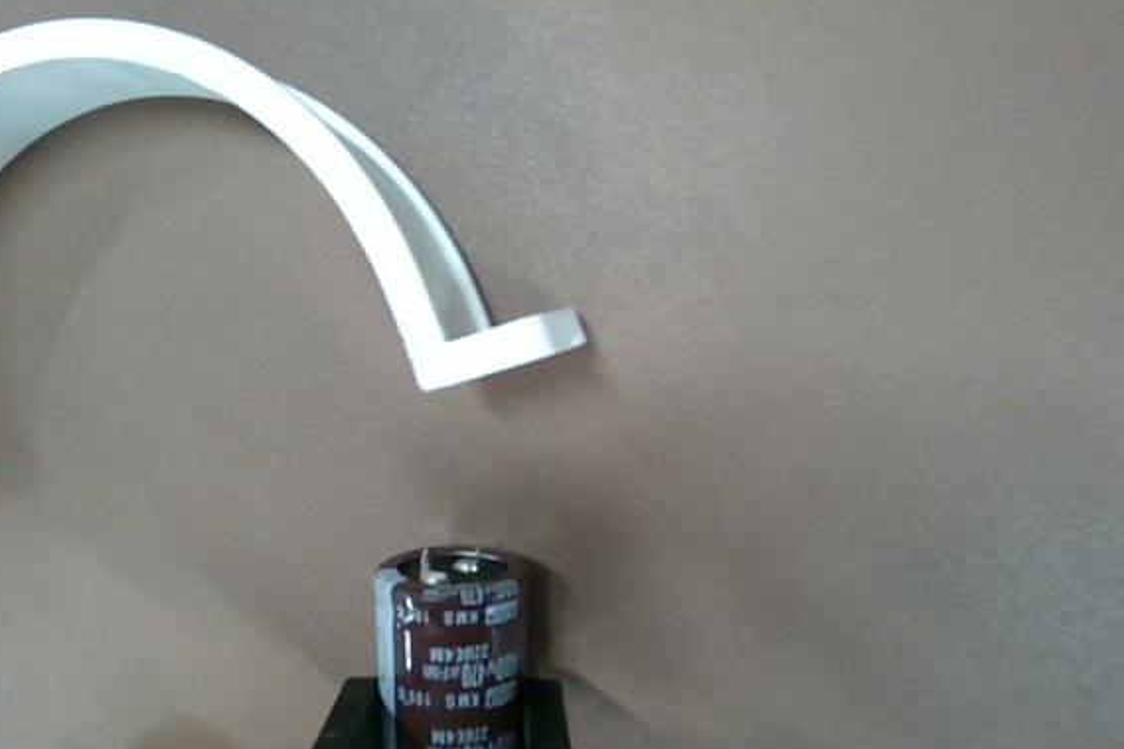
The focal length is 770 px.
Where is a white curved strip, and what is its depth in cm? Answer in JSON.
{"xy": [159, 78], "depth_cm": 15.3}
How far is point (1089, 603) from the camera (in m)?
0.14
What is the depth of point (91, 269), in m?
0.18
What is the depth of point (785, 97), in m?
0.14
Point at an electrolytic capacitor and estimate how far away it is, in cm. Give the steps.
Position in the image: (451, 672)
Edge pixels: (377, 674), (521, 689)
Size in the image = √((521 − 377)² + (689 − 674)²) = 145 px
True size ≈ 2.8 cm
Depth = focal length × true size ÷ size in the image = 770 × 2.8 ÷ 145 = 14.9 cm
